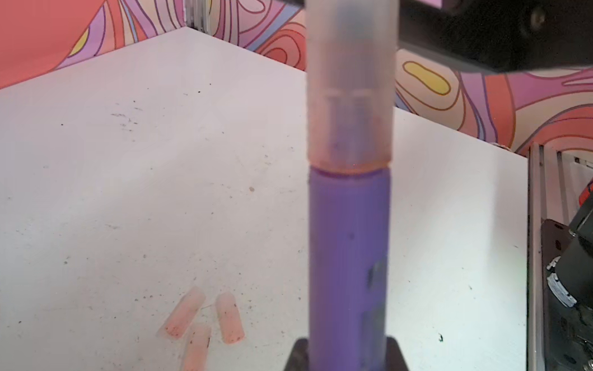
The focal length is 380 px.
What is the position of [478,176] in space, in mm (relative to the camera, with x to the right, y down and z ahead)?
(270, -13, 526)

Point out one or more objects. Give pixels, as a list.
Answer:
- purple pen (349,262)
- pen cap (353,41)

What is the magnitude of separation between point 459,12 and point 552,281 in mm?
390

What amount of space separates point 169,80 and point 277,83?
174 millimetres

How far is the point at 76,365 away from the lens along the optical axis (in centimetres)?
30.9

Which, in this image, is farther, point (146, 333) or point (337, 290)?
point (146, 333)

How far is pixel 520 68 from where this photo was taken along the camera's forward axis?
0.088 metres

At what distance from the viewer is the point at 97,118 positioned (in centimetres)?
52.9

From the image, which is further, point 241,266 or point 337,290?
point 241,266

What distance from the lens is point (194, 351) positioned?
31.1 centimetres

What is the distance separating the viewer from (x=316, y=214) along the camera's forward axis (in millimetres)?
64

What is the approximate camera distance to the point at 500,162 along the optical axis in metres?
0.557

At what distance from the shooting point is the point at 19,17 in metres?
0.572

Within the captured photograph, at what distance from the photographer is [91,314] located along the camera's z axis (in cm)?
33.7

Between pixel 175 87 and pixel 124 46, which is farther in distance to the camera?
pixel 124 46

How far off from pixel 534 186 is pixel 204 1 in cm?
73.2

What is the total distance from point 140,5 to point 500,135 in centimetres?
71.0

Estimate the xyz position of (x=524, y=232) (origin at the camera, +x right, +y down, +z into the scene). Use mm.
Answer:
(291, 56, 450)
